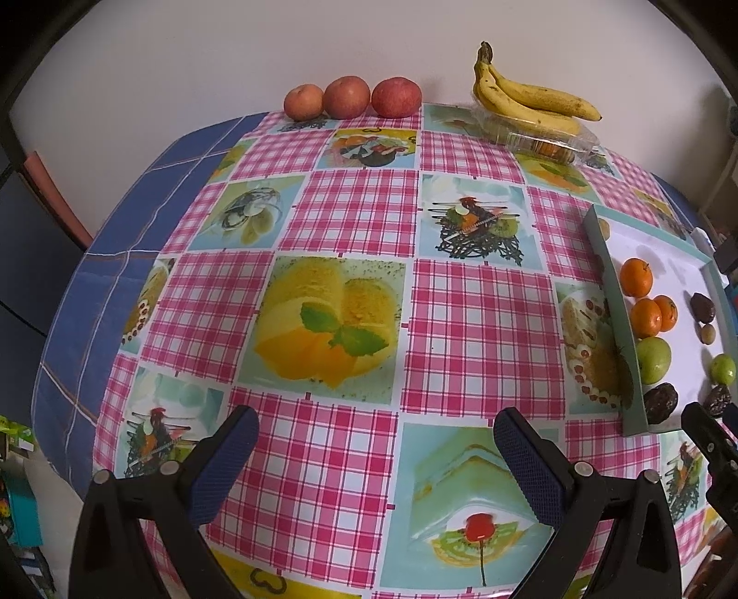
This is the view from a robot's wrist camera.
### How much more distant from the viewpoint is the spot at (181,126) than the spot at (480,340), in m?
0.241

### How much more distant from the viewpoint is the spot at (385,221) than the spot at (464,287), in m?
0.038

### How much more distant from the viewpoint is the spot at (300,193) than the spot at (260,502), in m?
0.131

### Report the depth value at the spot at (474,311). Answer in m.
0.206

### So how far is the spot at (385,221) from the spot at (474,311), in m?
0.118

